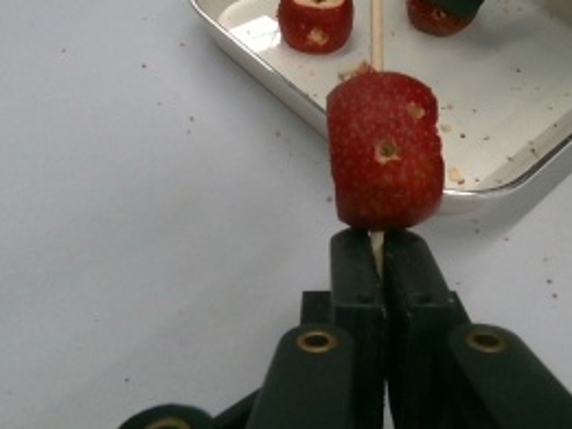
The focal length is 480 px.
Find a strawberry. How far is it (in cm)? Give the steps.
Position in the image: (384, 138)
Edge pixels: (378, 73), (393, 228)
Apparent span = √((393 − 378)² + (228 − 73)²) = 156 px
Actual span ≈ 2.8 cm
Depth = focal length × actual span ÷ apparent span = 480 × 2.8 ÷ 156 = 8.6 cm
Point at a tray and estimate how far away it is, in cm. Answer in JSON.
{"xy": [535, 79], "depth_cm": 19.0}
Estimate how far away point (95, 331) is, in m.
0.124
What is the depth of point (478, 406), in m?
0.056
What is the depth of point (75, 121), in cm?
16.3
